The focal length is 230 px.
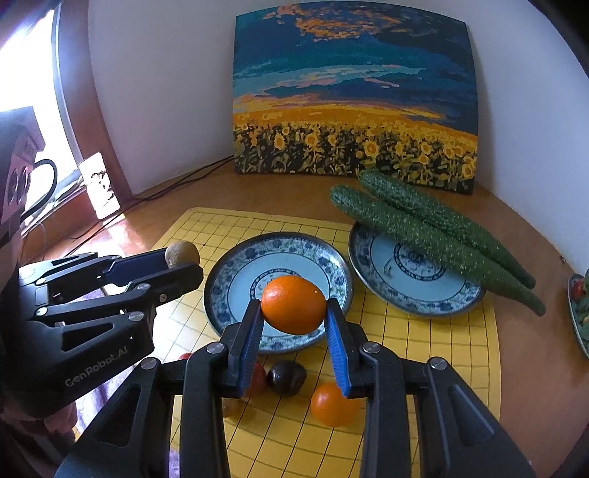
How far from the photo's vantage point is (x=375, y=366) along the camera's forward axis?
0.07 meters

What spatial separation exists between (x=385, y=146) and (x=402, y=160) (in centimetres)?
4.0

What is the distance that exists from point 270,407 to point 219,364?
113 mm

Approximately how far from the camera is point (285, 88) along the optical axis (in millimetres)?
349

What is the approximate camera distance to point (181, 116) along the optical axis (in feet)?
1.35

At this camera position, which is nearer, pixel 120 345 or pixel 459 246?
pixel 120 345

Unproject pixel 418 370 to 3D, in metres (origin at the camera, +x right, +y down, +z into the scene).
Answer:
(0.045, 0.045, 0.066)

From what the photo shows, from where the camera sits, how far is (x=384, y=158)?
36.1 centimetres

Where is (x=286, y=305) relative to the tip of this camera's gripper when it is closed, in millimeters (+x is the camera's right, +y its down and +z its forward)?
(-5, -10, -26)

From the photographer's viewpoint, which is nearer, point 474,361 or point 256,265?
point 474,361

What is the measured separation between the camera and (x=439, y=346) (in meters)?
0.16

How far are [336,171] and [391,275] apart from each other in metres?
0.24

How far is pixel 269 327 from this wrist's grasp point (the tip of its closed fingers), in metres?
0.08

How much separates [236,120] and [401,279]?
0.41 metres

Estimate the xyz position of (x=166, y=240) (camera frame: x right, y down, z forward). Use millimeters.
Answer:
(-197, -10, 307)

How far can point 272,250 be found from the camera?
0.26 metres

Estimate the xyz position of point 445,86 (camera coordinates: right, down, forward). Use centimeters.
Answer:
(27.2, -29.2, 26.2)

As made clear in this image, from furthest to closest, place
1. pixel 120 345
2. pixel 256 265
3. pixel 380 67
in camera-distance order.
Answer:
pixel 380 67 > pixel 256 265 > pixel 120 345

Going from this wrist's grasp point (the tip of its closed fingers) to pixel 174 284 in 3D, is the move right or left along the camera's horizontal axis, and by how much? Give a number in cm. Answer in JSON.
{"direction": "left", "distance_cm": 7.2}

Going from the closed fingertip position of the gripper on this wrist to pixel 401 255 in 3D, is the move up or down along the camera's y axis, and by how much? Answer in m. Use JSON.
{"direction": "up", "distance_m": 0.027}

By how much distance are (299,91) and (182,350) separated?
437mm

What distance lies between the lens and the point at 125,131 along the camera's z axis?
1.215 feet

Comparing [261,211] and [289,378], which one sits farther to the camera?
[261,211]

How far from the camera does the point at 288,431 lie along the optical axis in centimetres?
12.9

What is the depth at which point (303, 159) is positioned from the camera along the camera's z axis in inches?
15.84

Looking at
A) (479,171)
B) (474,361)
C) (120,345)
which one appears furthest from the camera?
(479,171)

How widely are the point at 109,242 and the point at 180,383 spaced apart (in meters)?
0.42
